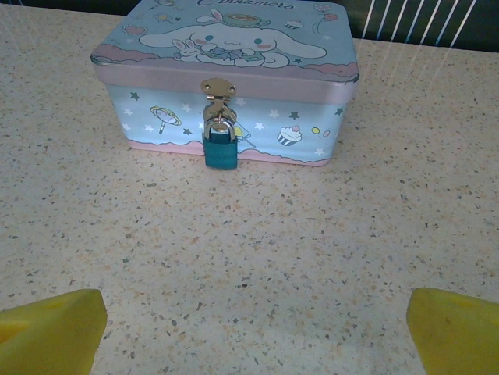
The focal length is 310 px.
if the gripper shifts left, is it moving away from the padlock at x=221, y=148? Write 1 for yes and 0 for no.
0

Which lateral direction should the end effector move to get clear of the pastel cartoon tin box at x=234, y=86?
right

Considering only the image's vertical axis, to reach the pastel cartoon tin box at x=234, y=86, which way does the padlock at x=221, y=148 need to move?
up

